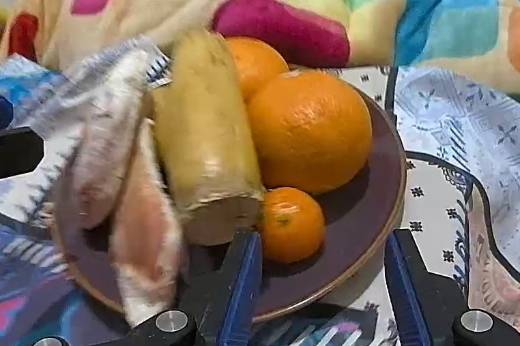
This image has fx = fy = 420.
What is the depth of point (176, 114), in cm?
16.9
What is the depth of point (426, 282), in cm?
9.1
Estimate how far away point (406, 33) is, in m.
0.461
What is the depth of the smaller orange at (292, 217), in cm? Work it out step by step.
Physical size ≈ 3.2 cm
Edges: (292, 187), (292, 262)
Size in pixels = 262 − 187 = 75 px
Depth = focal length × physical size / size in pixels = 420 × 3.2 / 75 = 17.9 cm
